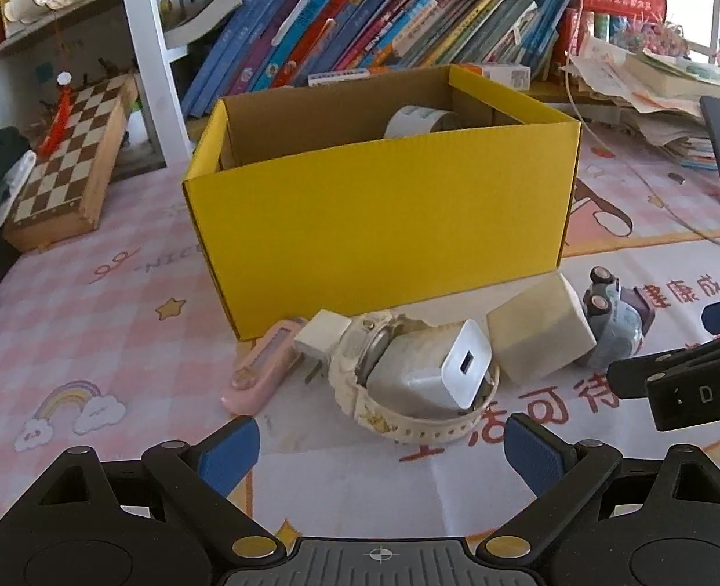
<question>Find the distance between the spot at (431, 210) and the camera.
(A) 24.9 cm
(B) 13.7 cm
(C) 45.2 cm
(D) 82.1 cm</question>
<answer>(A) 24.9 cm</answer>
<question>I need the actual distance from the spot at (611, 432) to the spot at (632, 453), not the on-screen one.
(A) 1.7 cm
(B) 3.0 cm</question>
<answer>(A) 1.7 cm</answer>
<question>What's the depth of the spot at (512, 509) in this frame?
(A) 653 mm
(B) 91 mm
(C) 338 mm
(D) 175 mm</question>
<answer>(D) 175 mm</answer>
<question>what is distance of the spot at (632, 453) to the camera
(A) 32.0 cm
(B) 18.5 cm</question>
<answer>(B) 18.5 cm</answer>
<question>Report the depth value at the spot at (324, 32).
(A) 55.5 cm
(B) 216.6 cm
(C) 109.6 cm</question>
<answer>(A) 55.5 cm</answer>
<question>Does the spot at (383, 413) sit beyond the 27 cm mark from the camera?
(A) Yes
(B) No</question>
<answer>(B) No</answer>
